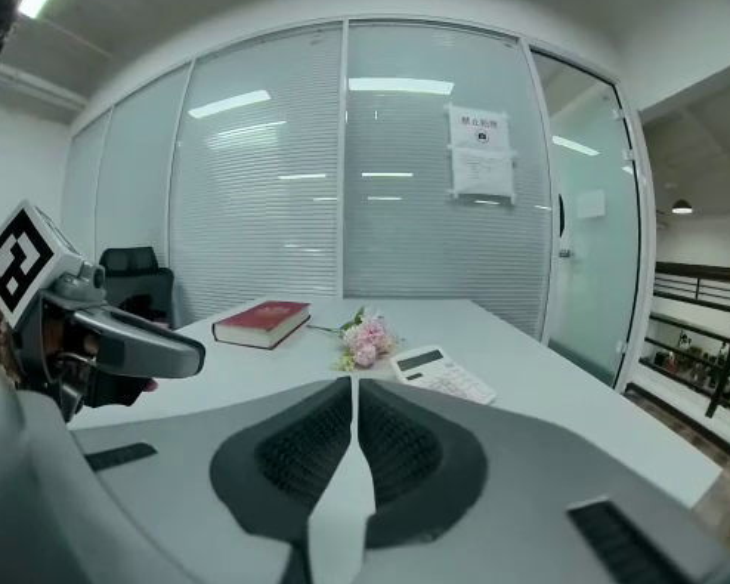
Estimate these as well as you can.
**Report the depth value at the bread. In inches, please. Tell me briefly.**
I don't see any bread in this image.

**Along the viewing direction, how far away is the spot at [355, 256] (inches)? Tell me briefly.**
Its depth is about 42.8 inches.

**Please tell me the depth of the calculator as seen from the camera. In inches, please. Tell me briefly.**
Somewhere near 14.7 inches.

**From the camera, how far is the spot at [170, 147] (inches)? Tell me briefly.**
It's roughly 39.3 inches from the lens.

